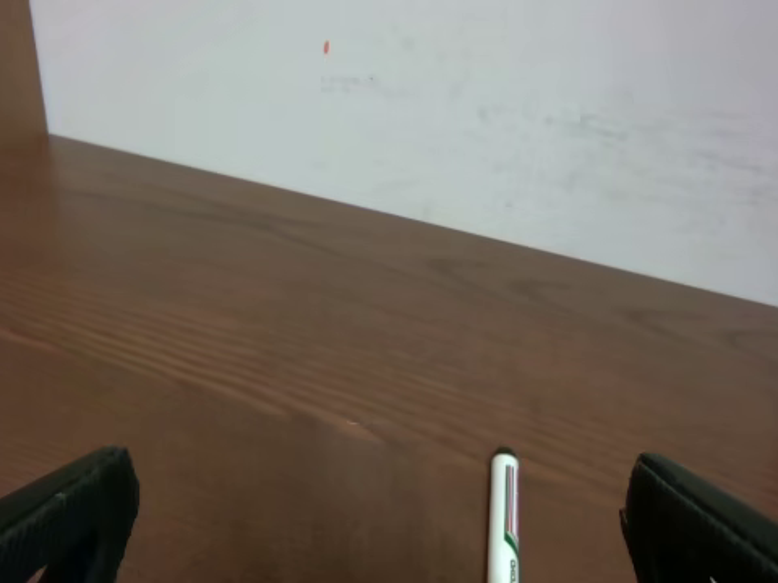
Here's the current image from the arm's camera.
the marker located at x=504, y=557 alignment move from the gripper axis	6.3cm right, 15.6cm down
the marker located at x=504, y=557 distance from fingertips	19.7cm
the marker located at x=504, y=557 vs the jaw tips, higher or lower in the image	lower
